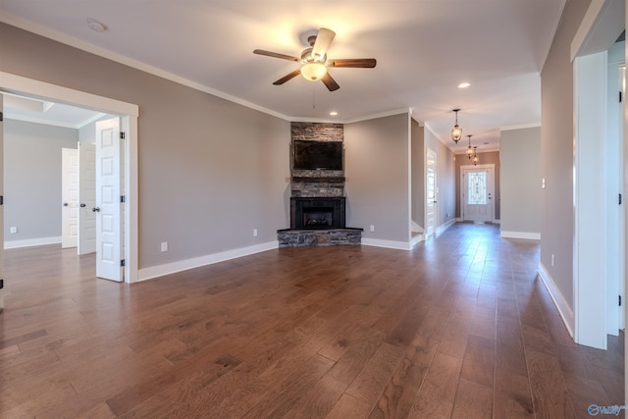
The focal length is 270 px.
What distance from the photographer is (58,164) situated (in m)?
6.15

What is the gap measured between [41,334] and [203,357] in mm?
1457

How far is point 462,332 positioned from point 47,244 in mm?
8125

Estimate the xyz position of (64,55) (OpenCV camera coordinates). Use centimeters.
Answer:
(-264, -163, 282)

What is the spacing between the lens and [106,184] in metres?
3.58

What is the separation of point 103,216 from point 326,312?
331 centimetres

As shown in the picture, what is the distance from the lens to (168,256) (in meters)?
3.77

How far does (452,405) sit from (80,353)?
7.81 ft

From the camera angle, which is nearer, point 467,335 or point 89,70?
point 467,335

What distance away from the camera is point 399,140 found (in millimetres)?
5391

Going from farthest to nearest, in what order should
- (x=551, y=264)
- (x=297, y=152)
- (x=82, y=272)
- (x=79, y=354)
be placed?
1. (x=297, y=152)
2. (x=82, y=272)
3. (x=551, y=264)
4. (x=79, y=354)

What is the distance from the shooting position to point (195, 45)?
2.98 m

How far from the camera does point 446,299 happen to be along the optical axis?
2.75m

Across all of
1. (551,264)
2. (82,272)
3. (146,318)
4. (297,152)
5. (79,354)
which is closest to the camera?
(79,354)

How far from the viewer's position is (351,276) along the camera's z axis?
11.8ft

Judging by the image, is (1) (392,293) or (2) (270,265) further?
(2) (270,265)

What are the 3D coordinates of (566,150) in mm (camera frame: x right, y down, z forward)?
(2162, -504, 2277)

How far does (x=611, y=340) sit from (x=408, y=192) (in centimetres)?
363

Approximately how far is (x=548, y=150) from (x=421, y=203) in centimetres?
361

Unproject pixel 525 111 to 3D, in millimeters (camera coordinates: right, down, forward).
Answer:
(4336, -2012, 5457)

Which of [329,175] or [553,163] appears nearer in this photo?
[553,163]

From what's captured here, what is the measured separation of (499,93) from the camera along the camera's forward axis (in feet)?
14.8

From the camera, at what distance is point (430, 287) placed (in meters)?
3.15
